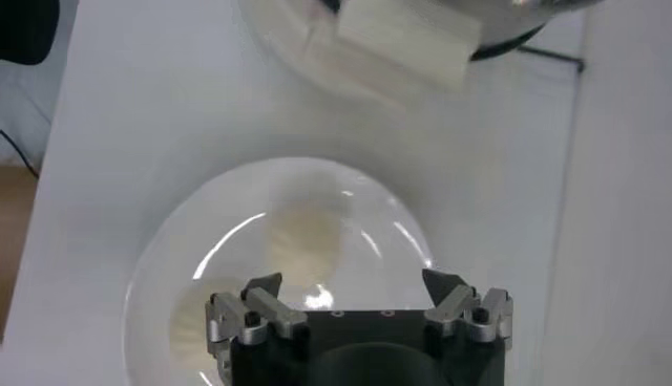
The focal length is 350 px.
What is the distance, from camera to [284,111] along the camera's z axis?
361 mm

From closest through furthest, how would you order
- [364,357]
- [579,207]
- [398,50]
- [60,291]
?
[364,357]
[398,50]
[60,291]
[579,207]

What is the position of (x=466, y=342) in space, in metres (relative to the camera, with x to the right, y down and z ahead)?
(0.055, 0.062, 0.149)

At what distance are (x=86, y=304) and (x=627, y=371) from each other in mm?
555

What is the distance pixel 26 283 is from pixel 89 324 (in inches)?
2.40

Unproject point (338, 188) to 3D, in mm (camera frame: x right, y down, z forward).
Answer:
(0, -11, 353)

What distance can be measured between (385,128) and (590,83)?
32.2 centimetres

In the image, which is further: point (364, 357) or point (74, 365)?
point (74, 365)

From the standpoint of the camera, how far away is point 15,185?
2.595 ft

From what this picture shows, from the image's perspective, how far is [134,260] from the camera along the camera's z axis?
317 mm

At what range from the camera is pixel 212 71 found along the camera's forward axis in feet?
1.115

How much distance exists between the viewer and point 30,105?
2.355ft

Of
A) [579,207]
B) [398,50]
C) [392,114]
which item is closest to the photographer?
[398,50]

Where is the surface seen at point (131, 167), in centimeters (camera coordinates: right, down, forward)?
(-19.1, -3.0, 31.8)

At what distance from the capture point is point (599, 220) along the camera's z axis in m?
0.436

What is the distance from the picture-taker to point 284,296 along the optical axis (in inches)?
13.96

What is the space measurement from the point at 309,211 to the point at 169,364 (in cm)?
19.2

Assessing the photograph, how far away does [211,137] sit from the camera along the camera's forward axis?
0.339 metres

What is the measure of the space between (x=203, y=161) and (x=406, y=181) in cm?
22.3

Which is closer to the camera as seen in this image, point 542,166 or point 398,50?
point 398,50

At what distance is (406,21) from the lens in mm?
184

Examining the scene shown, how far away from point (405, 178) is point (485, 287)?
0.177 meters

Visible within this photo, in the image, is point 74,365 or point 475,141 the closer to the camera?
point 74,365
